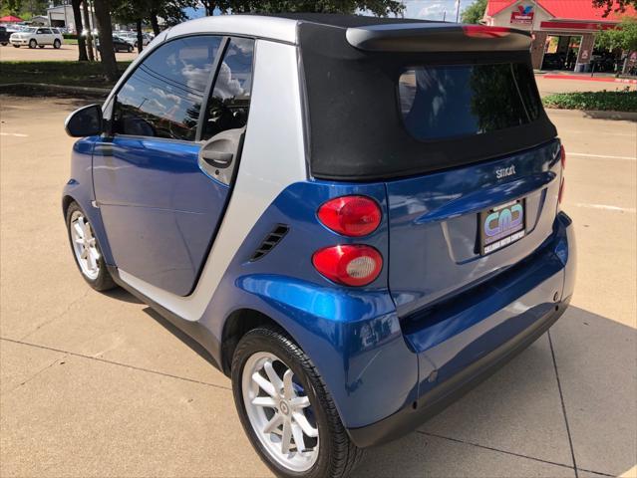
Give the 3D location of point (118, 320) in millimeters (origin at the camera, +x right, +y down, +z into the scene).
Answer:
(-1322, 536, 3596)

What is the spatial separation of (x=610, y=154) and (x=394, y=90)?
8.34 metres

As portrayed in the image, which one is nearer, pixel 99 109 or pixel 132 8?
pixel 99 109

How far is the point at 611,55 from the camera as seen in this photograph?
125ft

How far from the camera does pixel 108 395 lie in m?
2.85

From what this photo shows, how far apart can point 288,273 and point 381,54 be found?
85 centimetres

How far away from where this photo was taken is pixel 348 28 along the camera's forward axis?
1964mm

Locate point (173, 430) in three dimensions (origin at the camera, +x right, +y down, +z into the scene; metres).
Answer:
(-0.69, 0.92, 2.61)

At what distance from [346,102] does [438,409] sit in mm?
1204

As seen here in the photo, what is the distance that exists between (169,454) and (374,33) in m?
1.98

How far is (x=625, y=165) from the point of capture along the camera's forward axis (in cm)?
806

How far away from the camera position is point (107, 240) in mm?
3420

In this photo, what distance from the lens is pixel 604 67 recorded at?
3809cm

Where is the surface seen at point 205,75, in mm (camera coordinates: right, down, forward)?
(-519, -756, 2512)

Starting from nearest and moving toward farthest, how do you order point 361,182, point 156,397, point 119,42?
point 361,182, point 156,397, point 119,42

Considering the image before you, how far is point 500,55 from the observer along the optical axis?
2391 millimetres

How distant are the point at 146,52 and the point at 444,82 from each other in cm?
170

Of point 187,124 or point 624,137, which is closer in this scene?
point 187,124

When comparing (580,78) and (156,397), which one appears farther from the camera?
(580,78)

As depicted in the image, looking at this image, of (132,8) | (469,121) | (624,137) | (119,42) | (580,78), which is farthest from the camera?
(119,42)

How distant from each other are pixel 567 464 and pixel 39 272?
12.8 feet

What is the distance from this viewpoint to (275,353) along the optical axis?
2.08 metres

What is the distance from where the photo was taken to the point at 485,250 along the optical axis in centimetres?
222
